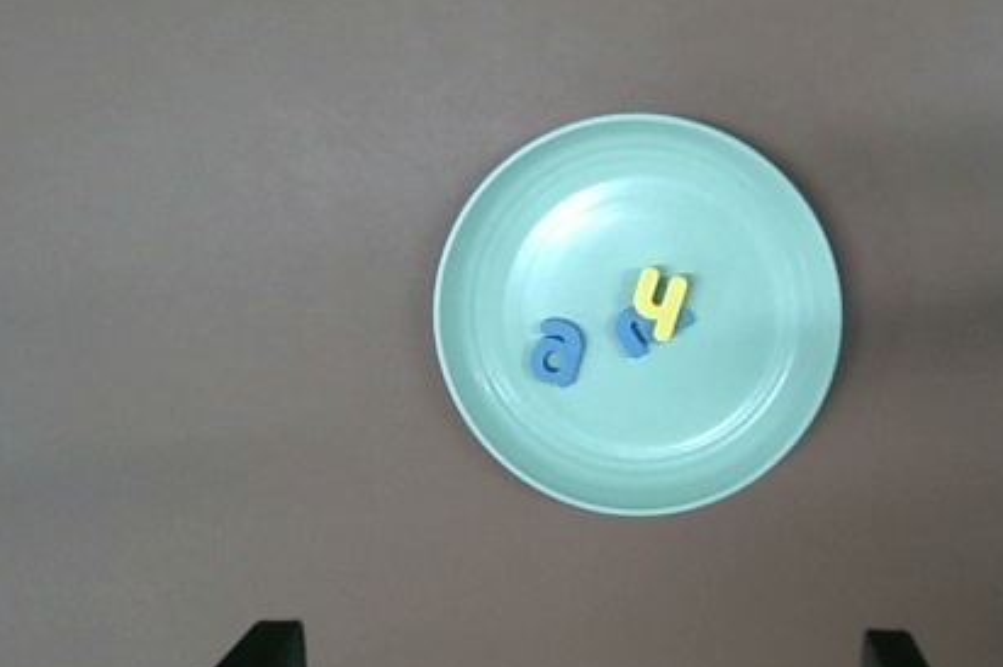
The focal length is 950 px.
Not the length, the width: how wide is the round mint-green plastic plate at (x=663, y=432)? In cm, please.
20.0 centimeters
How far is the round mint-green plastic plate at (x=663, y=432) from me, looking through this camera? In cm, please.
48.9 centimeters
